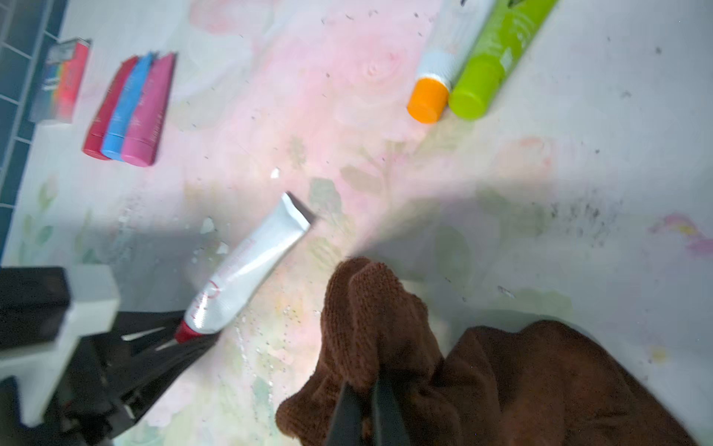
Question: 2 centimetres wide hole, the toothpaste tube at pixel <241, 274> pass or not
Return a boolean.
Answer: False

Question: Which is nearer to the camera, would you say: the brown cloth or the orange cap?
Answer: brown cloth

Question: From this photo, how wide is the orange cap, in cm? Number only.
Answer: 2.7

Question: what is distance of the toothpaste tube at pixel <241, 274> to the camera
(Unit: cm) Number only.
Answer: 23.2

